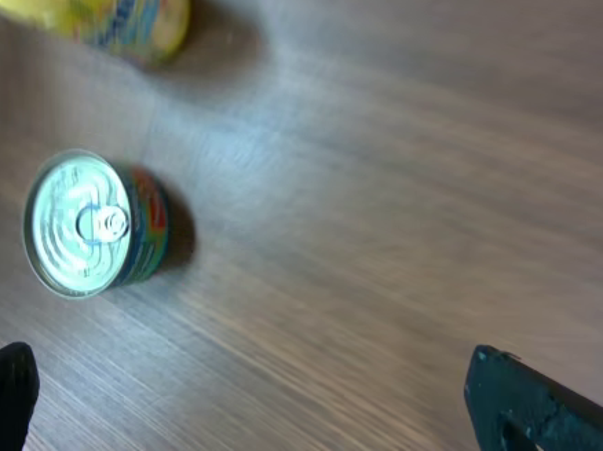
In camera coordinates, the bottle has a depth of 18.7 centimeters.
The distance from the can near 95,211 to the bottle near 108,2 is 9.8 centimeters.
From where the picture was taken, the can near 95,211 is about 22.4 centimeters away.
